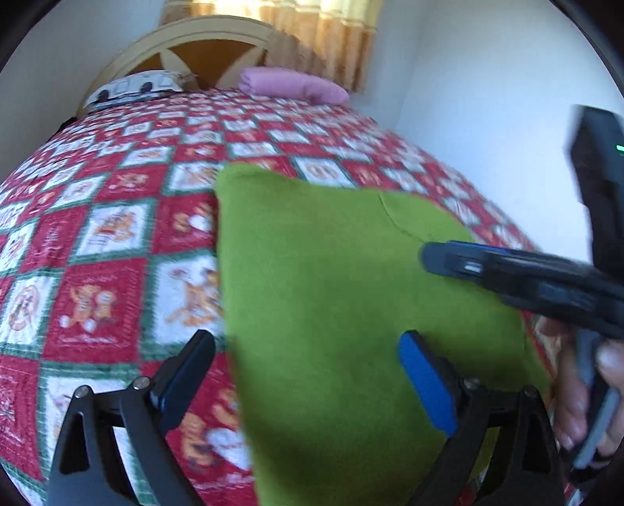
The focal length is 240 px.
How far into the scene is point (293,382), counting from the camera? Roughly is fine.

approximately 0.10 m

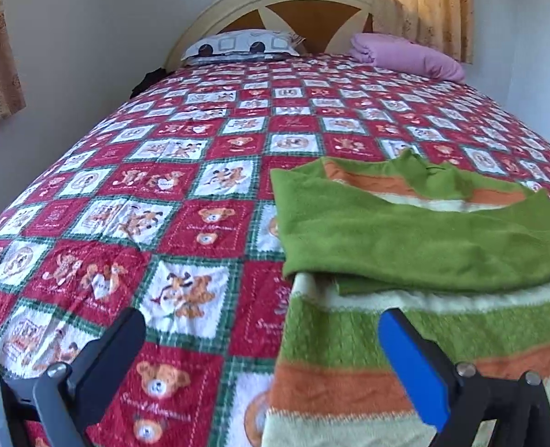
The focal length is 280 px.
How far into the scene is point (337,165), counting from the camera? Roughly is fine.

approximately 0.35 m

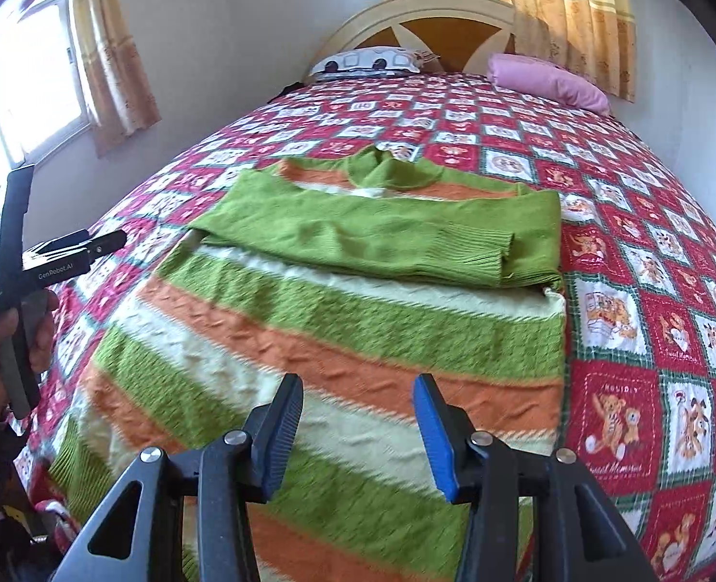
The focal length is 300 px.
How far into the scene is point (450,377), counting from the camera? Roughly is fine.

approximately 0.17 m

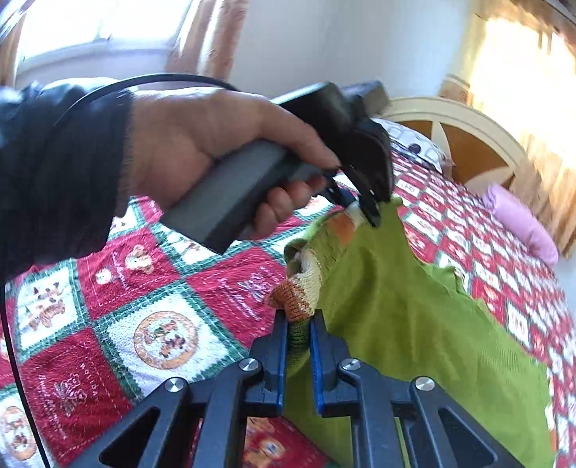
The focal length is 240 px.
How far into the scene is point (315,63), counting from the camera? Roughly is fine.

approximately 1.75 m

